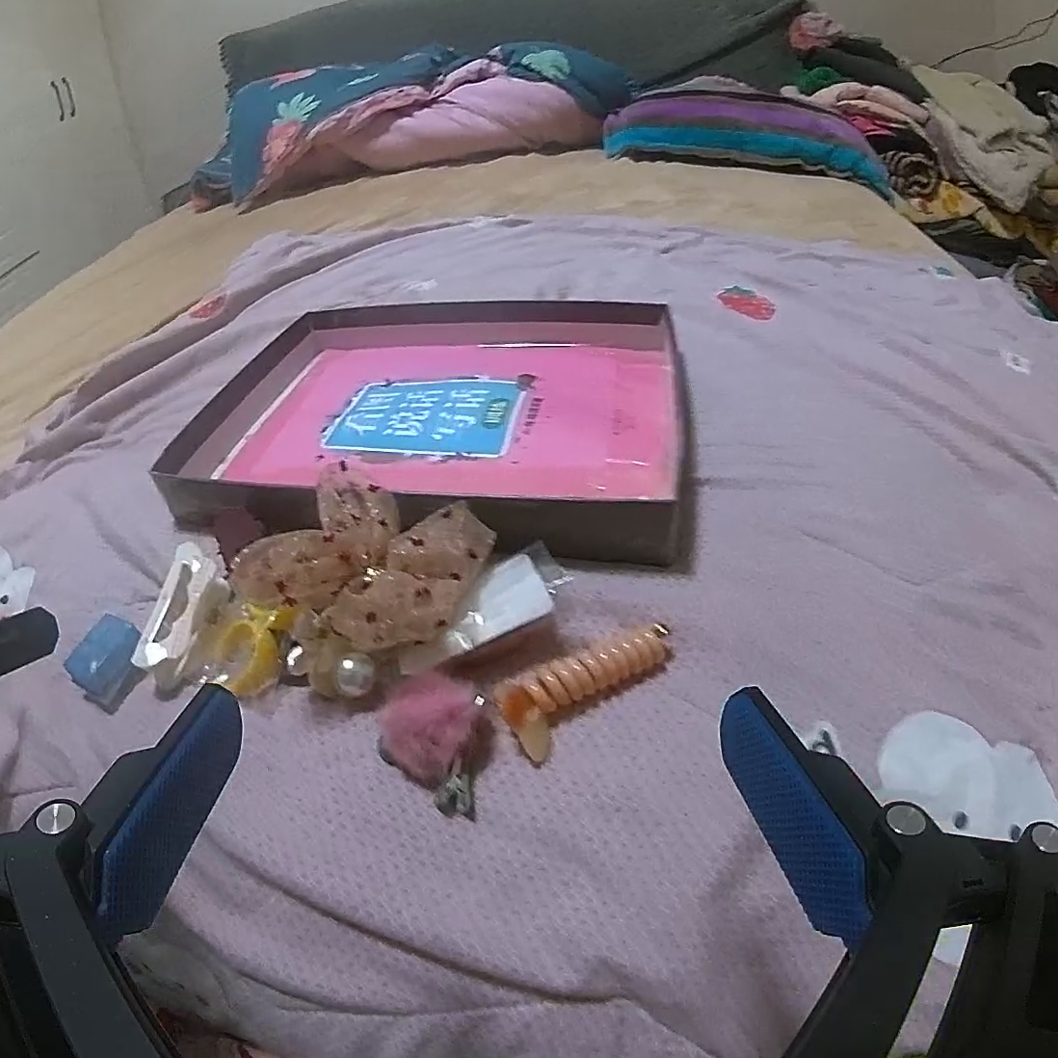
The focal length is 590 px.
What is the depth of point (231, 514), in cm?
30.0
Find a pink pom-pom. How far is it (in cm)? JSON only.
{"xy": [430, 711], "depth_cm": 20.5}
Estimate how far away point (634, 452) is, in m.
0.33
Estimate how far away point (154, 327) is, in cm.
65.8
